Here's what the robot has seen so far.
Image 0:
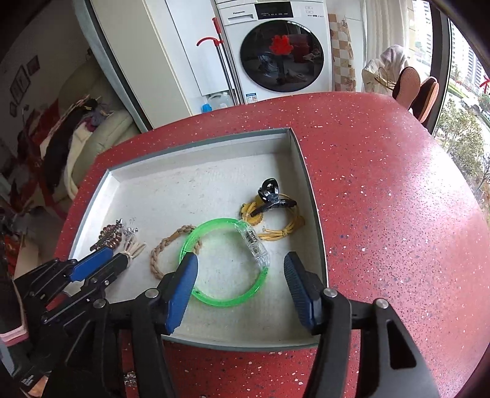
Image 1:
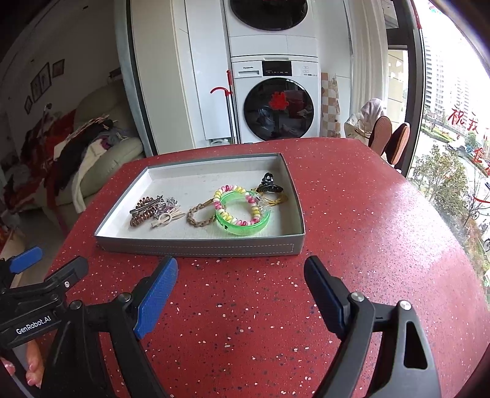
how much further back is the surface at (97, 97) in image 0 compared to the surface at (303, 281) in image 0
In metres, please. approx. 0.741 meters
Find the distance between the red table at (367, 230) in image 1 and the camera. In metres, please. approx. 0.220 meters
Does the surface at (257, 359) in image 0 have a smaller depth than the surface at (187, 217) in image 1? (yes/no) yes
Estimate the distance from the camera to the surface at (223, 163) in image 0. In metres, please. approx. 0.234 meters
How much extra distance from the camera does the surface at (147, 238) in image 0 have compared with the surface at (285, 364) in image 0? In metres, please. approx. 0.090 meters
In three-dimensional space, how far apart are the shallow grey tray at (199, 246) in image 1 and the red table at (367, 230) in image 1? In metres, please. approx. 0.226 meters
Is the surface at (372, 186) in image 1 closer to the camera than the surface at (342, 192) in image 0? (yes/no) no
